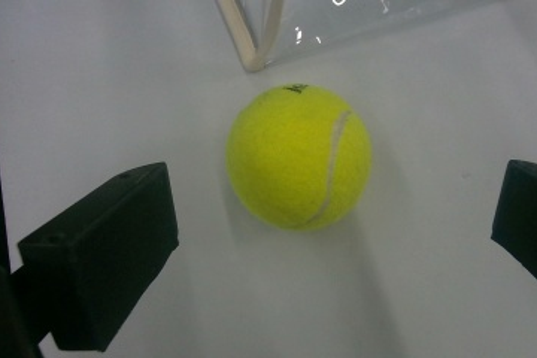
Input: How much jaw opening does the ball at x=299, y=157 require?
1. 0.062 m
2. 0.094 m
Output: 1. 0.062 m
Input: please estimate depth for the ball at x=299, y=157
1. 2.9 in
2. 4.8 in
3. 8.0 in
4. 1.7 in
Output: 2. 4.8 in
